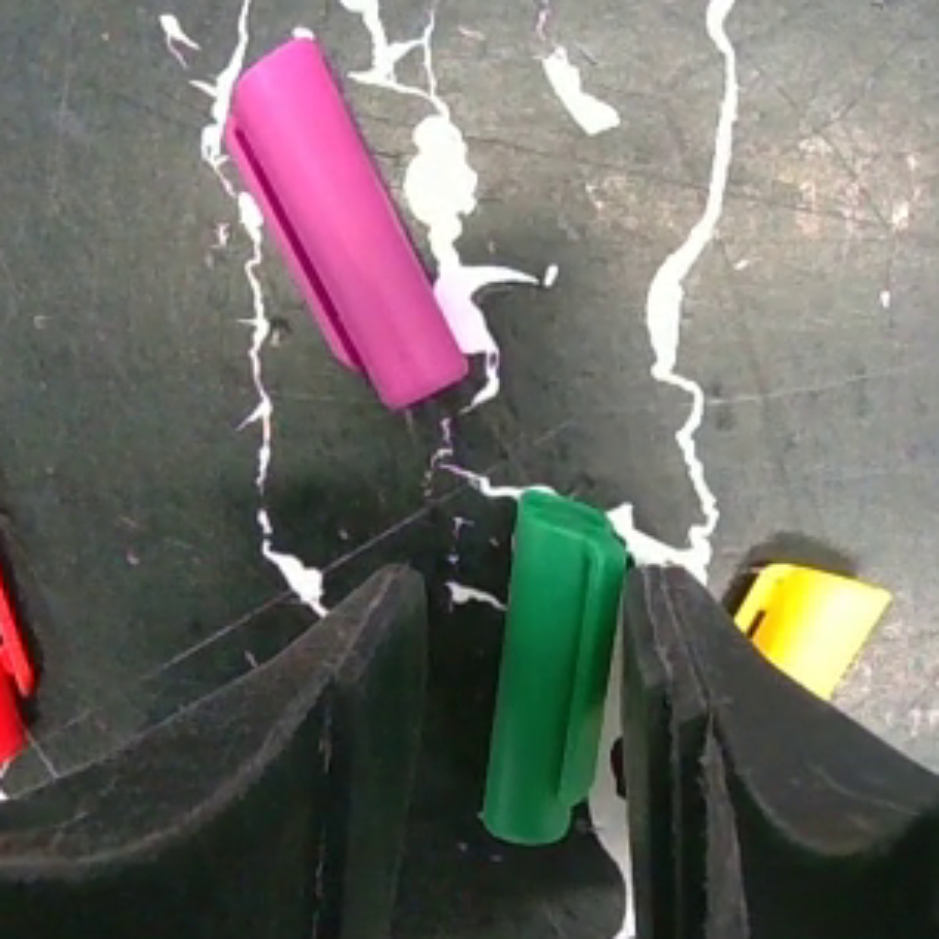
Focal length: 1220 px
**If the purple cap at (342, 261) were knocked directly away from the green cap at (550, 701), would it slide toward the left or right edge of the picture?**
left

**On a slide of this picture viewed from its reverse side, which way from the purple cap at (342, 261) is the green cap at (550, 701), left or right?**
left

